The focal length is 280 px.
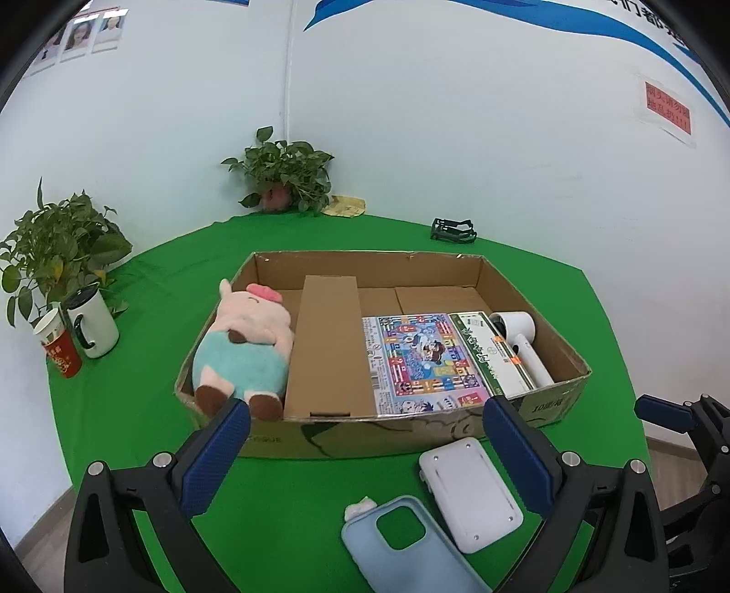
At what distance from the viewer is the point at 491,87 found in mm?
712

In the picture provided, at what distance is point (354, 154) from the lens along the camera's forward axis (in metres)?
1.119

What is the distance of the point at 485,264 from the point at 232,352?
0.519 metres

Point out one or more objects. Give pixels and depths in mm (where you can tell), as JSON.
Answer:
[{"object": "plush pig", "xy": [244, 351], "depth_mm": 261}, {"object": "worktop", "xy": [602, 329], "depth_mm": 522}, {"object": "red cup", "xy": [63, 355]}, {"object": "board game", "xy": [422, 361], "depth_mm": 348}, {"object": "white mug", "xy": [94, 326]}, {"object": "potted plant", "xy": [283, 176], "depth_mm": 1085}]

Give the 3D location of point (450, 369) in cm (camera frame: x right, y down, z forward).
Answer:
(10.9, 7.0, 33.4)

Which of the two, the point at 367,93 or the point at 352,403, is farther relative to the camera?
the point at 367,93

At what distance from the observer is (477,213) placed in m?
1.006

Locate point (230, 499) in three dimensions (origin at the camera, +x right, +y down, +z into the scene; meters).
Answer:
(-0.140, 0.195, 0.223)

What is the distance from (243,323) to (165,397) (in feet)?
0.666

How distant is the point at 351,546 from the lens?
18.6cm

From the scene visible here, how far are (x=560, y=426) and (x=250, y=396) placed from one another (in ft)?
1.297

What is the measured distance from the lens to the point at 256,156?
1051mm

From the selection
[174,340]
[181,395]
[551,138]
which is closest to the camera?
[181,395]

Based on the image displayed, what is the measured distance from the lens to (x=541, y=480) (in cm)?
5.7

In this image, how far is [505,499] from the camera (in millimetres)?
197

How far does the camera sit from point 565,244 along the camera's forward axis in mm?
864

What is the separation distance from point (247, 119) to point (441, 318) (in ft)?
4.037

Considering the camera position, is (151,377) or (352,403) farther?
(151,377)
